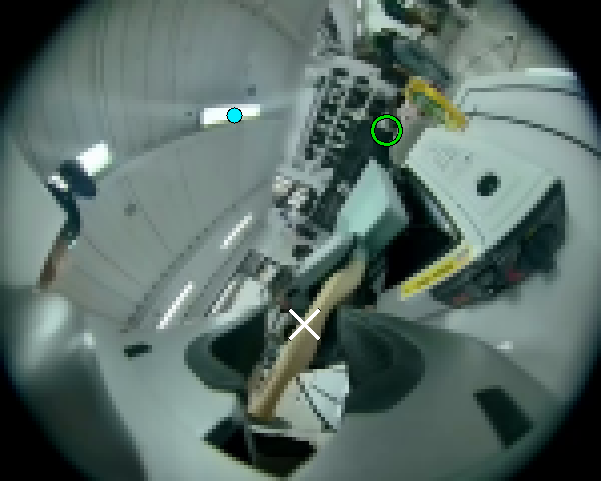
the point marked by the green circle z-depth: 4.7 ft.
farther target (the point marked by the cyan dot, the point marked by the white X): The point marked by the cyan dot.
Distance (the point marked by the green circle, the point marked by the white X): 7.7 ft.
